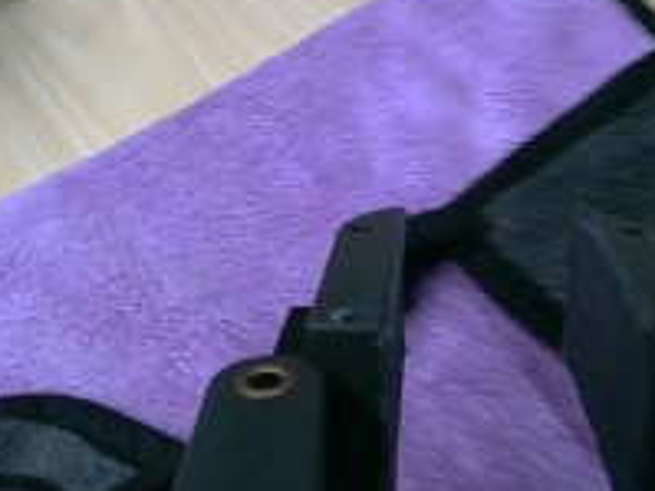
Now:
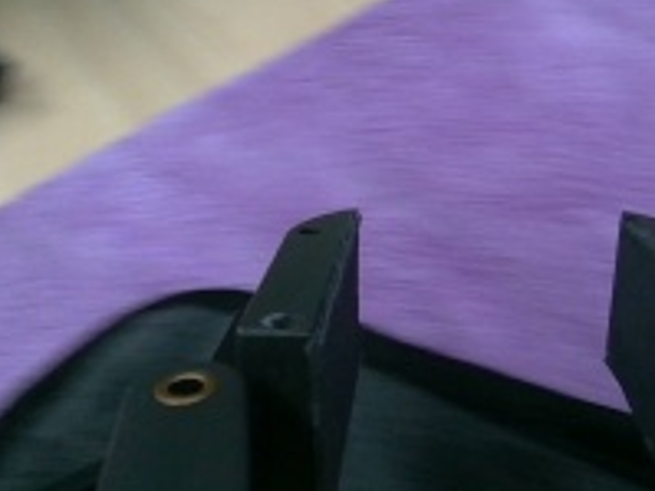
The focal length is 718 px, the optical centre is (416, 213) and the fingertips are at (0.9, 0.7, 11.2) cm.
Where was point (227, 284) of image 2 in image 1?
[50, 389]
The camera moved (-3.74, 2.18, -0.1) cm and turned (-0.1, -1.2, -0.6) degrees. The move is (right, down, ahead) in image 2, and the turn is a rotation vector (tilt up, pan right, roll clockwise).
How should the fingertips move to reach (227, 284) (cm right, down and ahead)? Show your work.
Match in image 1: (50, 389)
Lens distortion: small
With the camera's turn undone = (50, 389) rotated by (0.1, 1.2, 0.6) degrees = (67, 382)
Parallax in x = 67 - 227 = -160 px
Pixels from centre = 67 - 416 = -349 px
Depth = (focal length * move right - pixels from centre * move ahead) / parallax = (718 * (-3.74) - (-349) * (-0.1)) / (-160) = (-2685.32 - 34.9) / (-160) = -2720.22 / (-160) = 17.0 cm
Right of the camera = (x - centre x) * depth / focal length = (227 - 416) * 17.0 / 718 = -4.5 cm
Down from the camera = (y - centre y) * depth / focal length = (284 - 213) * 17.0 / 718 = 1.7 cm
Offset = (right, down, depth) - fingertips = (-4.5, 1.7, 17.0) - (0.9, 0.7, 11.2) = (-5.4, 1.0, 5.8) cm
Between the fingers? no
